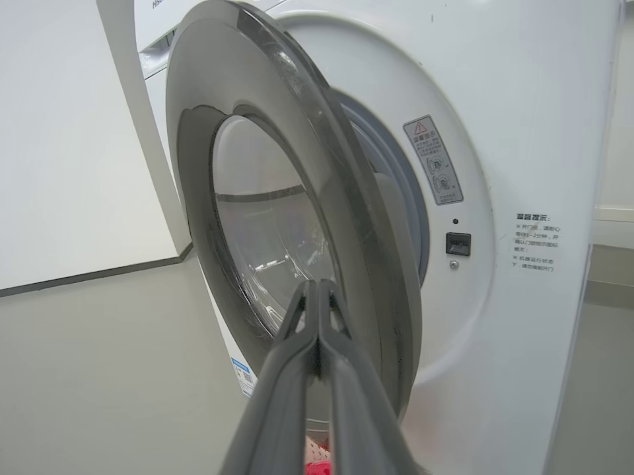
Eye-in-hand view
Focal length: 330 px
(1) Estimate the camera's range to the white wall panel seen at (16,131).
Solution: approximately 47.7in
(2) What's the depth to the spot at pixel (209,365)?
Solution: approximately 35.2in
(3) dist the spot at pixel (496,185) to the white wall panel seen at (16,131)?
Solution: approximately 66.3in
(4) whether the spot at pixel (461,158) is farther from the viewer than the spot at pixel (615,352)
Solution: no
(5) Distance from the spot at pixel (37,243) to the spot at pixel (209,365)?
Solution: approximately 43.9in
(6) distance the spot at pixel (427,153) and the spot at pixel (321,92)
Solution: approximately 6.5in
